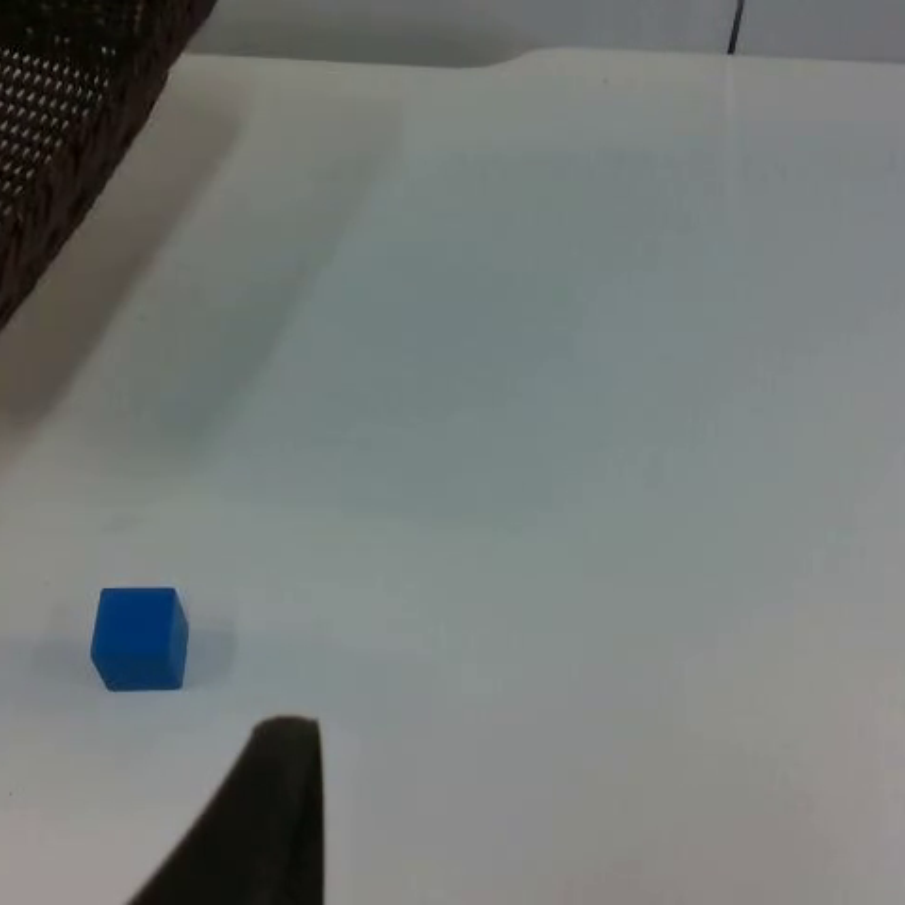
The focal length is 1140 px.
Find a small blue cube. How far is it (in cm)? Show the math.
Position in the image: (138, 645)
Opposite edges: (139, 589), (139, 689)
Size in pixels = 689 - 589 = 100 px
Real size: about 3.9 cm
Depth = focal length * real size / size in pixels = 1140 * 3.9 / 100 = 44.5 cm
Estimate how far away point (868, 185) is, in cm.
62.7
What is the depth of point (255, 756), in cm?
10.5
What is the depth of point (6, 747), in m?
0.441
